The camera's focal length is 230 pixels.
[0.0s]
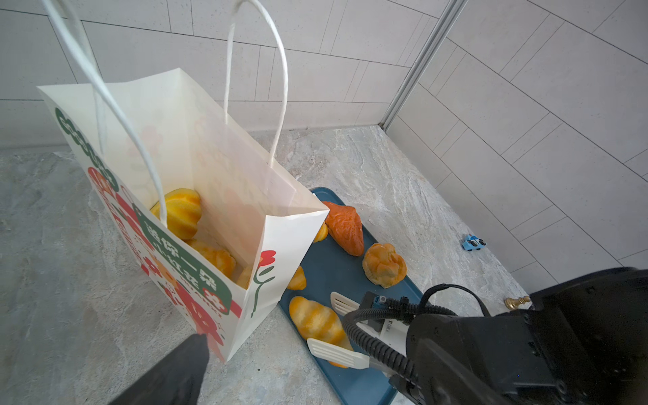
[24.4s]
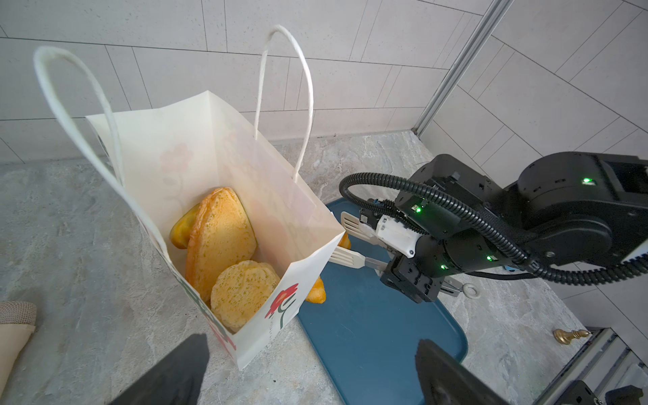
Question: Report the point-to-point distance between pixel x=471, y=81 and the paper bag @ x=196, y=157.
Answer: Close to 82.9 centimetres.

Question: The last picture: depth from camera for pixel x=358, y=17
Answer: That's 50.2 centimetres.

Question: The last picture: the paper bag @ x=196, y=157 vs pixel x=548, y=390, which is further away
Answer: Pixel x=548, y=390 is the farther one.

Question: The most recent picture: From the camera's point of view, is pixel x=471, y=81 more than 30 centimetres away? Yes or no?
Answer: Yes

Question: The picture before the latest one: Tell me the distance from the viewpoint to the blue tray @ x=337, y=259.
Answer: Looks like 47.7 centimetres.

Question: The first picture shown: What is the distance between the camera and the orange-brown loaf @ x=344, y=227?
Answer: 48.0 centimetres.

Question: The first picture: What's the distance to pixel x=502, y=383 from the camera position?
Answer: 13.0 centimetres.

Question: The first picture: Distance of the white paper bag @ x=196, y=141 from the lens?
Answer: The camera is 28.0 centimetres from the white paper bag @ x=196, y=141.

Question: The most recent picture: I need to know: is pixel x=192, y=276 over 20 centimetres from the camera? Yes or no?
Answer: Yes

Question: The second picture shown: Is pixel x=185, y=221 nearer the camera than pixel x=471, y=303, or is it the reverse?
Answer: It's pixel x=185, y=221.

